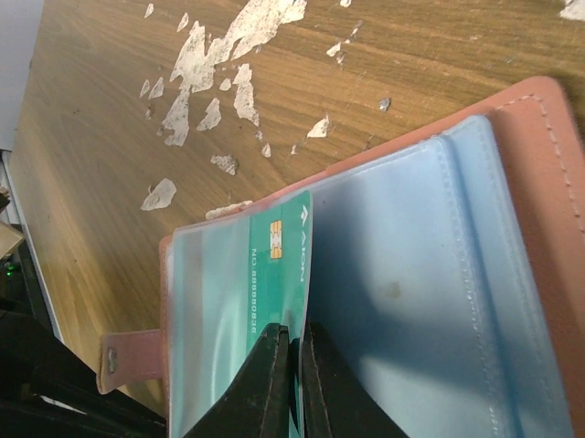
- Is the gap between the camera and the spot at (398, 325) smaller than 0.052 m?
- Nope
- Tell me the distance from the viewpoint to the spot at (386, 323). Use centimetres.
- 9 cm
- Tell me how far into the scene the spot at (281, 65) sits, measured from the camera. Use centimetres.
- 13 cm
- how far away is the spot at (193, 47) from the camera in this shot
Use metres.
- 0.18 m
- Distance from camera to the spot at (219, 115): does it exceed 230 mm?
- Nope
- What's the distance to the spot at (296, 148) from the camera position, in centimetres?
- 12 cm
